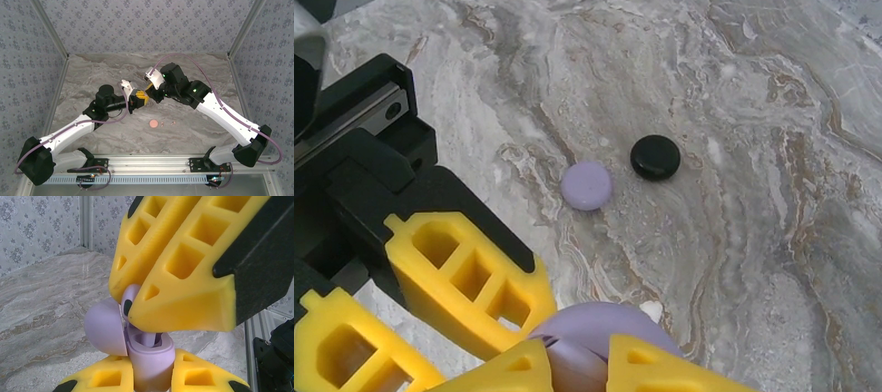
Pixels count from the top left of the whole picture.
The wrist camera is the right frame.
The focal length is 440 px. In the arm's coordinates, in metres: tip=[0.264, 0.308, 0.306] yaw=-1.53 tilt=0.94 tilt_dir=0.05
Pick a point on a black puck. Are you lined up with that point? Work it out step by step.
Black puck: at (655, 157)
Where the gripper would land if lowered straight down: (578, 362)
Error right in the picture: about 0.073 m
Error up in the picture: about 0.224 m
Picture right, in the arm's axes = (cos(yaw), sin(yaw)) = (cos(-1.53), sin(-1.53)) = (0.041, -0.999)
Picture up, in the arm's axes = (-sin(yaw), cos(yaw)) = (0.999, 0.041)
Move = error right * picture right + error up * picture up = 0.073 * (0.041, -0.999) + 0.224 * (0.999, 0.041) = (0.227, -0.064) m
Goal = tip + move = (0.264, 0.308) + (0.227, -0.064) = (0.491, 0.244) m
Length of the move = sqrt(0.227^2 + (-0.064)^2) = 0.236 m
Lined up (within 0.02 m)? 0.236 >= 0.02, so no
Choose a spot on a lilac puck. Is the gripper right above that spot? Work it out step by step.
Lilac puck: at (586, 184)
Where the gripper would land if lowered straight down: (578, 362)
Error right in the picture: about 0.005 m
Error up in the picture: about 0.197 m
Picture right, in the arm's axes = (cos(yaw), sin(yaw)) = (cos(-1.53), sin(-1.53)) = (0.041, -0.999)
Picture up, in the arm's axes = (-sin(yaw), cos(yaw)) = (0.999, 0.041)
Move = error right * picture right + error up * picture up = 0.005 * (0.041, -0.999) + 0.197 * (0.999, 0.041) = (0.197, 0.003) m
Goal = tip + move = (0.264, 0.308) + (0.197, 0.003) = (0.461, 0.311) m
Length of the move = sqrt(0.197^2 + 0.003^2) = 0.197 m
Lined up (within 0.02 m)? 0.197 >= 0.02, so no
